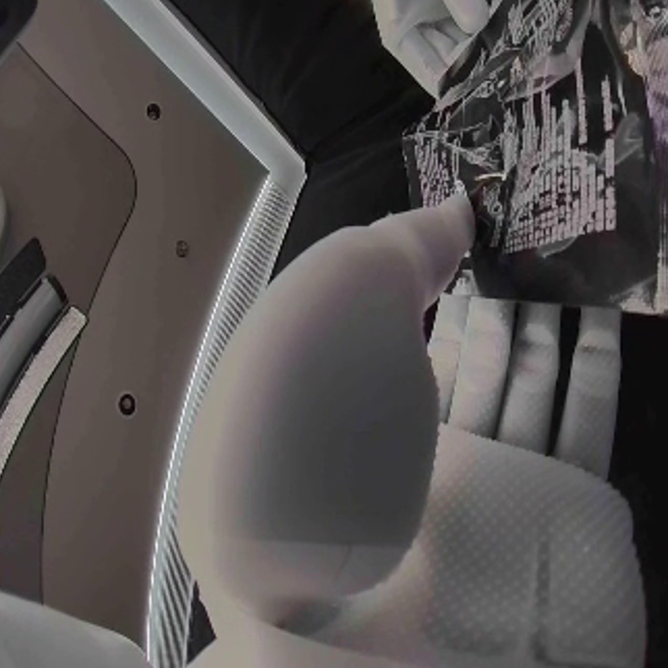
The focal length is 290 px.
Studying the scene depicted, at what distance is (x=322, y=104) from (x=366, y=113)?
0.791 ft

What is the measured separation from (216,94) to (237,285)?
81.6 cm

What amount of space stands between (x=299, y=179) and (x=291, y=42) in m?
0.623

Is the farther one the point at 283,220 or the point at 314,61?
the point at 283,220

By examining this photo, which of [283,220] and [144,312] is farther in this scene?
[283,220]

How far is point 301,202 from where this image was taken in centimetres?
147.5

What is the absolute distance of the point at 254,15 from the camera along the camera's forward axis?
966 mm

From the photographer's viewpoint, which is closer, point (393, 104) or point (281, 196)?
point (393, 104)

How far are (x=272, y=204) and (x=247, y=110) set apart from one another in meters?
0.449

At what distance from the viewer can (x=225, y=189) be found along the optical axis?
4.241 feet

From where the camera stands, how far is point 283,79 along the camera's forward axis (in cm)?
119.8

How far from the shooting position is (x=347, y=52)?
957 mm

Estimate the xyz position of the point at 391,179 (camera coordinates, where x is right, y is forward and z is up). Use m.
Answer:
(0.208, 0.984, 0.473)

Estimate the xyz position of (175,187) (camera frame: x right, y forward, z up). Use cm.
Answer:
(-76.0, 114.0, 50.9)

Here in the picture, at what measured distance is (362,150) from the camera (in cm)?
119.7

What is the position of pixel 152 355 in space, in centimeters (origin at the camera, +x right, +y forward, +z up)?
(-78.2, 109.8, -9.3)

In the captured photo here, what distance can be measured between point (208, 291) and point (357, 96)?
100.5cm

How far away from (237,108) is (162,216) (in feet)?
2.003

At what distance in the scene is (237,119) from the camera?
1.286 meters

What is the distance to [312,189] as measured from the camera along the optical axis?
143.6cm

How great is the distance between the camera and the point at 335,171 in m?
1.320
